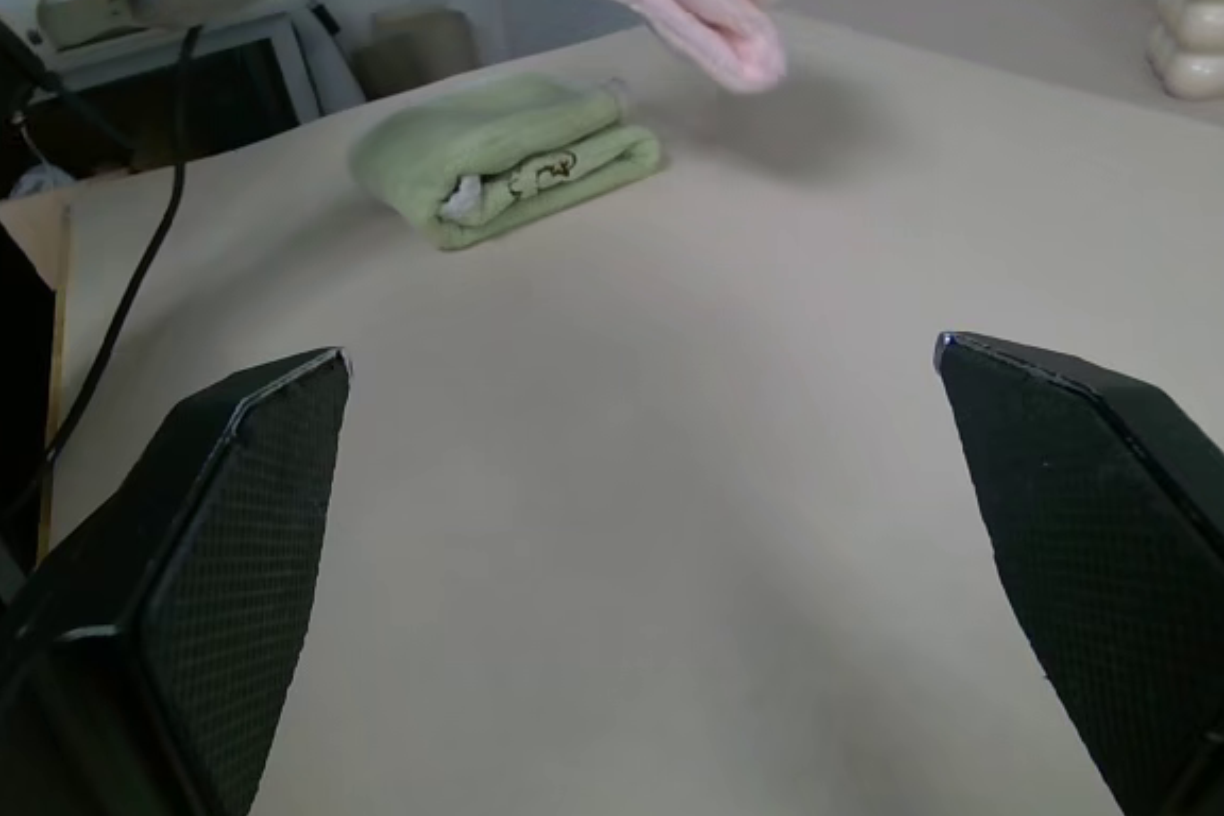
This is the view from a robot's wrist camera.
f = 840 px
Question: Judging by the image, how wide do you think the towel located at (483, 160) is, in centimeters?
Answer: Roughly 14.4 centimeters.

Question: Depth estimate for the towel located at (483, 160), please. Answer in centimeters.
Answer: Roughly 44.7 centimeters.

